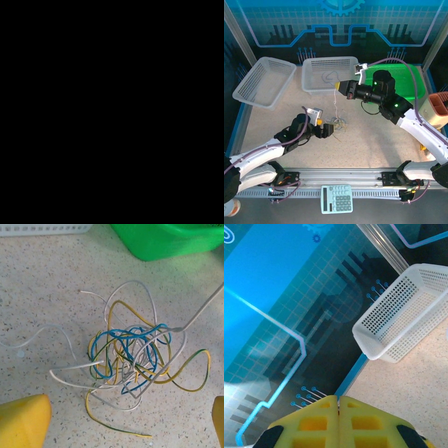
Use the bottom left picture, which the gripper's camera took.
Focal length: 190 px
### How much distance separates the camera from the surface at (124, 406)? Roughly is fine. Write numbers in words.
two hundred twenty-six millimetres

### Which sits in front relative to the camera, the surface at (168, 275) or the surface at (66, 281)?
the surface at (66, 281)

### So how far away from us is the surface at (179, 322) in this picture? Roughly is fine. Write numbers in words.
three hundred twenty-seven millimetres

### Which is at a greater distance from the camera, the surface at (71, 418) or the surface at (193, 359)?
the surface at (193, 359)

